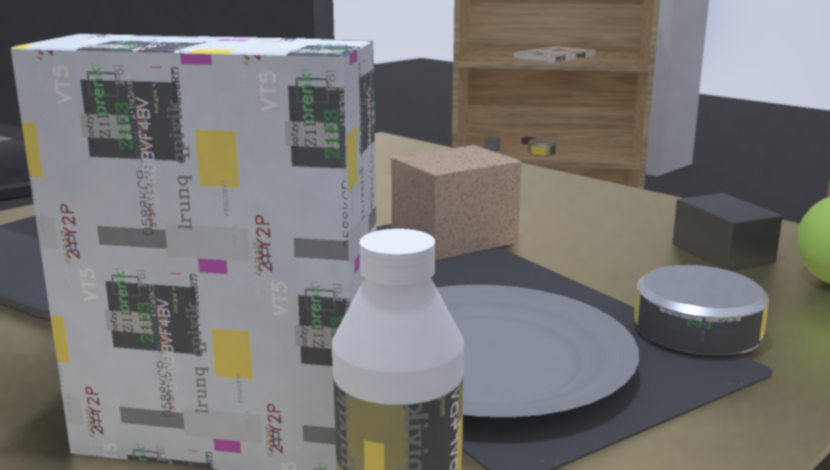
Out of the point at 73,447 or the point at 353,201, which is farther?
the point at 73,447

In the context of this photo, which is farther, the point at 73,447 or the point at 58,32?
the point at 58,32

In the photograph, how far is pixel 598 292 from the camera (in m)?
0.668

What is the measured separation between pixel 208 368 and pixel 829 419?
0.346 m

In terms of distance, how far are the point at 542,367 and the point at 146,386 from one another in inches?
9.39

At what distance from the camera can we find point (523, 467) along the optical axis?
447 millimetres

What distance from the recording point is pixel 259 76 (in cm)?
37.7

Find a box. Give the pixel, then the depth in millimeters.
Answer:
(200, 238), 407 millimeters

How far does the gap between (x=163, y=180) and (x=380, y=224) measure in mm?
438

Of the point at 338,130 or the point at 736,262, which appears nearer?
the point at 338,130

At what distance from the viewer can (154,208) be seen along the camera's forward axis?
0.406 meters

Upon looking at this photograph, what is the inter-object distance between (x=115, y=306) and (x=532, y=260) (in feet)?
1.301

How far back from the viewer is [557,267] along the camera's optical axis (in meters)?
0.722

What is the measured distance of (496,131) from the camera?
2.791m

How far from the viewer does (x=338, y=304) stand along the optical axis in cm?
40.5

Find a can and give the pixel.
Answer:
(701,310)

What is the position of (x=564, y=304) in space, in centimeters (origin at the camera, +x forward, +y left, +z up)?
(60.8, -10.4, -4.8)

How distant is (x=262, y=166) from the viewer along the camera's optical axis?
0.390m

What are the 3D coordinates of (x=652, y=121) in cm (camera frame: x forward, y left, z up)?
(339.0, -92.4, 44.0)
